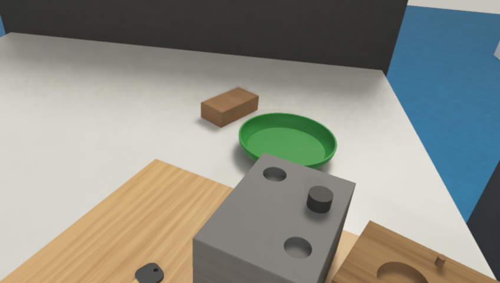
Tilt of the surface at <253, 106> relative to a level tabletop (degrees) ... 90
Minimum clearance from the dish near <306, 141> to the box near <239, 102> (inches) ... 1.3
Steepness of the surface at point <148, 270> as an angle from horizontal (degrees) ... 0
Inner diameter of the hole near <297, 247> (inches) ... 0.7
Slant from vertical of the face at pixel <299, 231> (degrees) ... 90
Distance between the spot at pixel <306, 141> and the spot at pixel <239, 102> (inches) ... 4.3
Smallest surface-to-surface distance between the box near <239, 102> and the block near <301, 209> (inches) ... 6.8
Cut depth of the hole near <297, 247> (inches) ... 0.2
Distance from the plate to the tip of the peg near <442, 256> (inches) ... 0.3
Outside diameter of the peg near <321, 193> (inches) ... 0.7
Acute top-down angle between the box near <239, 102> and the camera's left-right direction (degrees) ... 49
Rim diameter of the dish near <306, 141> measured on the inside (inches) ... 4.6
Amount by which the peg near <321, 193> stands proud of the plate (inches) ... 0.4
